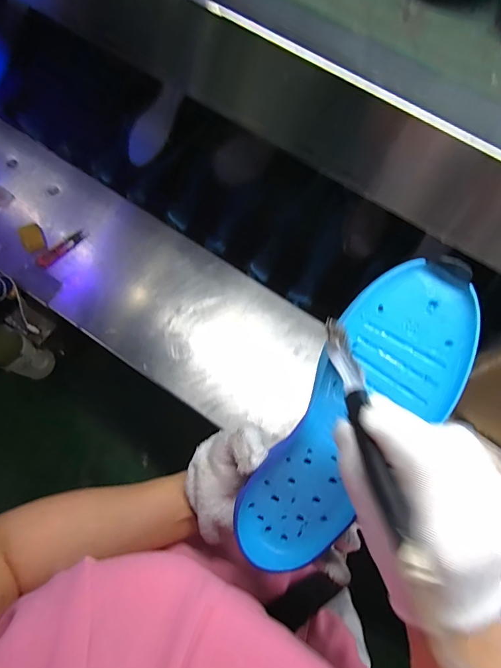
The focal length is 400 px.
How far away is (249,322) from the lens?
2.147 feet

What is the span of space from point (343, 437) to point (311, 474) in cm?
8.6

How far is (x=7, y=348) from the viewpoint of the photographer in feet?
2.26

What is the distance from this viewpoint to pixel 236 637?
9.65 inches

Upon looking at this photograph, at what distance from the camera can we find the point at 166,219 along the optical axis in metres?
0.76

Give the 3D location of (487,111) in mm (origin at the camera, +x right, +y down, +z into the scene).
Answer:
(158, -149, 272)

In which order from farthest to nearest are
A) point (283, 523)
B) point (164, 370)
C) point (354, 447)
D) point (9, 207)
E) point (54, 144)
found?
1. point (54, 144)
2. point (9, 207)
3. point (164, 370)
4. point (283, 523)
5. point (354, 447)

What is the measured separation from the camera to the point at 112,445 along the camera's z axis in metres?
1.39

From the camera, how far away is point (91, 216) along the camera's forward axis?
717 millimetres

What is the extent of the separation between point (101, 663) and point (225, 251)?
25.30 inches

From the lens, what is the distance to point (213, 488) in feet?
1.10

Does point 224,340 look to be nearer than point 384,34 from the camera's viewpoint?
No

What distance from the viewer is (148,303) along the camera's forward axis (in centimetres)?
67.4

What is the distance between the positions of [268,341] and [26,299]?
0.42 metres

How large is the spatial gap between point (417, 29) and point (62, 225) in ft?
2.01

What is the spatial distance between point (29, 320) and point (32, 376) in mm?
125

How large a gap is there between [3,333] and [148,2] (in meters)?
0.60

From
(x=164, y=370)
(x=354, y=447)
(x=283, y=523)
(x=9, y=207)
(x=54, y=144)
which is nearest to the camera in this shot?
(x=354, y=447)

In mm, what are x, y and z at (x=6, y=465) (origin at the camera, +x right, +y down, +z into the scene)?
(-937, 505, 1503)

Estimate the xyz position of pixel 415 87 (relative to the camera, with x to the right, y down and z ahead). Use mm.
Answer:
(111, -167, 275)

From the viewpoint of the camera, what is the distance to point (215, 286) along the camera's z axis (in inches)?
26.60

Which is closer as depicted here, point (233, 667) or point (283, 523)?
point (233, 667)

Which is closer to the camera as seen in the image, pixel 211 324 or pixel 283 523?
pixel 283 523
